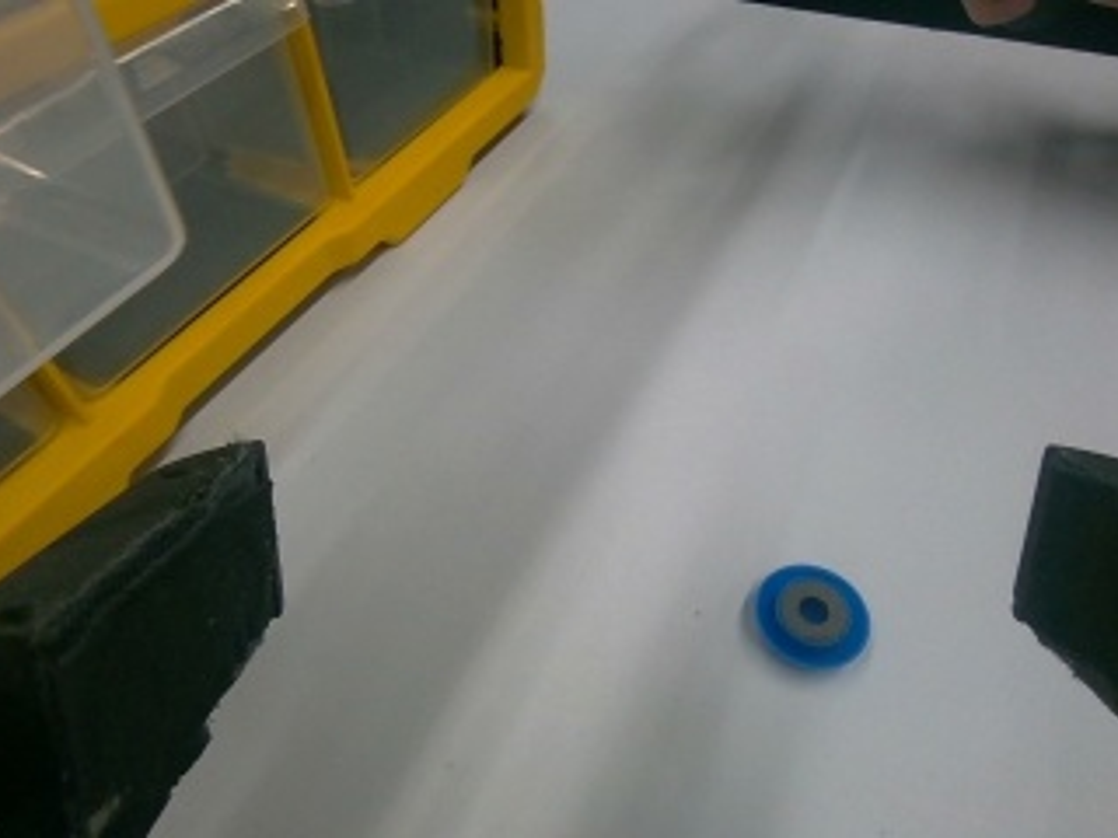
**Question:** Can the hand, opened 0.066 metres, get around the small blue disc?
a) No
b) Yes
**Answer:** b)

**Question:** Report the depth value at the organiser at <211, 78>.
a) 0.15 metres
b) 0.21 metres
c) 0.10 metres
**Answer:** b)

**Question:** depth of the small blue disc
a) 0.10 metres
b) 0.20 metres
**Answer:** b)

